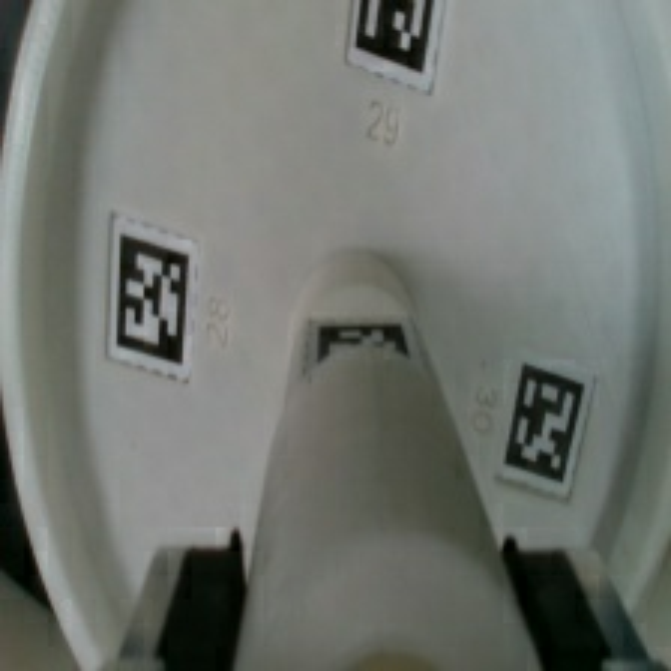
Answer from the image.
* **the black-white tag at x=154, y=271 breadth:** 2.5 cm
